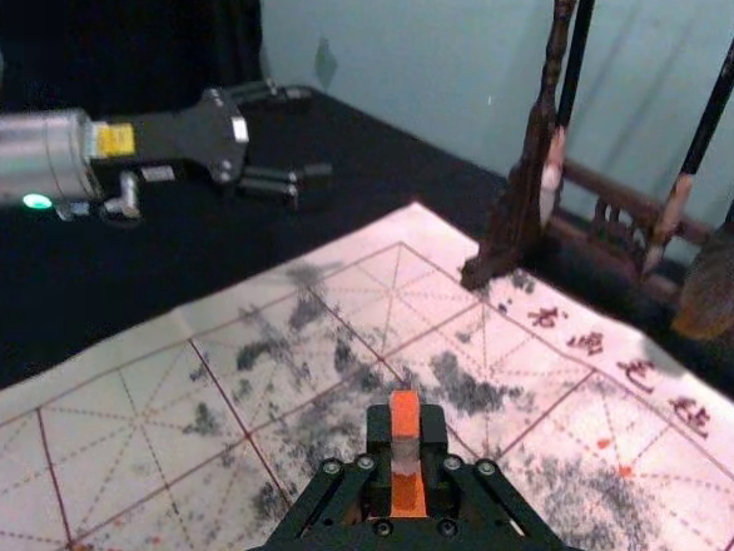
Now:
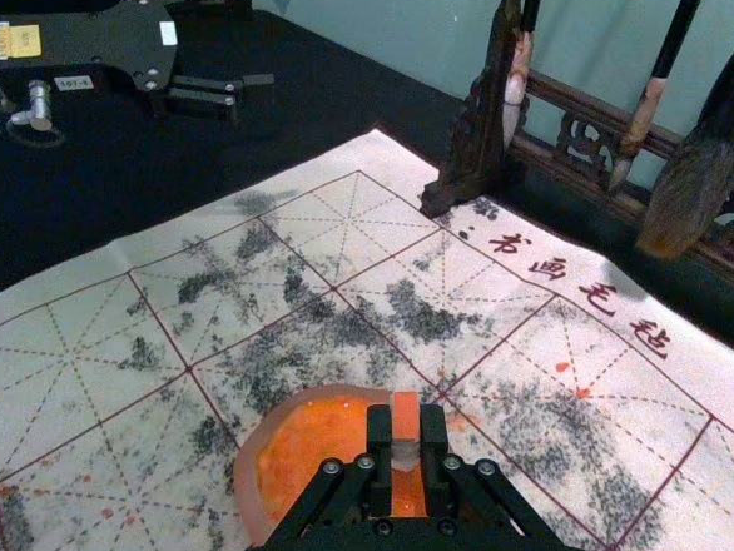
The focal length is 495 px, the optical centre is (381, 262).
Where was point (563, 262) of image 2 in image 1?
[600, 337]
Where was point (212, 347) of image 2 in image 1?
[269, 414]
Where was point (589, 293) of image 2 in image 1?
[627, 369]
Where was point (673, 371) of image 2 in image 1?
[715, 451]
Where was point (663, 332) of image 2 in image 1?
[702, 410]
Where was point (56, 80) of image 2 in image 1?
[143, 172]
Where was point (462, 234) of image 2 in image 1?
[502, 307]
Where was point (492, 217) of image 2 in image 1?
[530, 290]
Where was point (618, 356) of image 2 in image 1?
[658, 434]
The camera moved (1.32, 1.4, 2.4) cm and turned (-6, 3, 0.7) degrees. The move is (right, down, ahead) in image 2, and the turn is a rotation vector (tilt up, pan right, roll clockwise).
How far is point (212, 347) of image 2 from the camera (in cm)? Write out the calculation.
Same point in image 1: (269, 414)
Lens distortion: small
With the camera's turn undone = (269, 414) rotated by (6, -3, -0.7) degrees = (246, 362)
Parallax in x = 246 - 212 = 34 px
Pixels from centre = 246 - 381 = -135 px
Depth = (focal length * move right - pixels from centre * move ahead) / parallax = (495 * 1.32 - (-135) * 2.4) / 34 = (653.4 - (-324)) / 34 = 977.4 / 34 = 28.7 cm
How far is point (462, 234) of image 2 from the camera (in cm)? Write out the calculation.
Same point in image 1: (502, 307)
Lens distortion: small
With the camera's turn undone = (502, 307) rotated by (6, -3, -0.7) degrees = (475, 254)
Parallax in y = 254 - 234 = 20 px
Pixels from centre = 254 - 262 = -8 px
Depth = (focal length * move down - pixels from centre * move ahead) / parallax = (495 * 1.4 - (-8) * 2.4) / 20 = (693 - (-19.2)) / 20 = 712.2 / 20 = 35.6 cm
